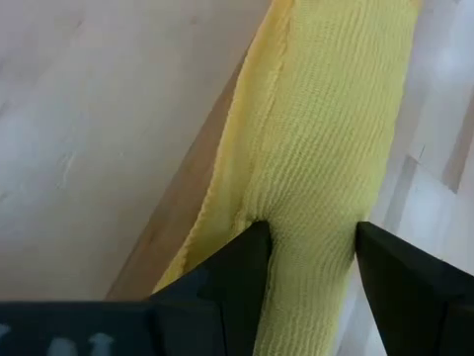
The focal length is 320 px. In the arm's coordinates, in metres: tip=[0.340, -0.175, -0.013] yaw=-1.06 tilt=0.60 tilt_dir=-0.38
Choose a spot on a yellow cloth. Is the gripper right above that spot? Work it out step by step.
Yellow cloth: pixel (309, 130)
Where the gripper would land: (307, 236)
Error right in the picture ≈ -0.005 m
Error up in the picture ≈ 0.035 m
Picture right, in the arm's axes = (cos(yaw), sin(yaw)) = (cos(-1.06), sin(-1.06)) = (0.489, -0.872)
Picture up, in the arm's axes = (-sin(yaw), cos(yaw)) = (0.872, 0.489)
Move = error right × picture right + error up × picture up = -0.005 × (0.489, -0.872) + 0.035 × (0.872, 0.489) = (0.028, 0.021) m
New position = tip + move = (0.340, -0.175) + (0.028, 0.021) = (0.368, -0.154) m
Length of the move = √(0.028² + 0.021²) = 0.035 m
Lined up (within 0.02 m)? 0.035 ≥ 0.02, so no
